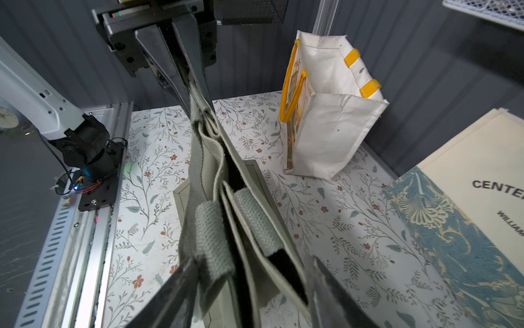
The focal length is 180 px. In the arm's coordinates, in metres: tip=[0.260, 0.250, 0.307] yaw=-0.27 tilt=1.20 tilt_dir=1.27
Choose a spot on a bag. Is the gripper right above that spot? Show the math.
Bag: pixel (333, 104)
Spot straight below the gripper: (240, 318)
Offset right in the image: about 0.157 m
Offset up in the image: about 0.289 m
Image right, in the arm's axes = (cos(yaw), sin(yaw)) = (cos(-0.27), sin(-0.27)) = (0.964, -0.267)
Image up, in the arm's axes = (-sin(yaw), cos(yaw)) = (0.267, 0.964)
Move = offset right * image right + offset up * image up = 0.157 * (0.964, -0.267) + 0.289 * (0.267, 0.964) = (0.229, 0.237) m
New position = tip + move = (0.260, 0.250) + (0.229, 0.237) = (0.489, 0.487) m
Distance to move = sqrt(0.229^2 + 0.237^2) = 0.330 m
Lined up (within 0.02 m)? 0.330 >= 0.02, so no
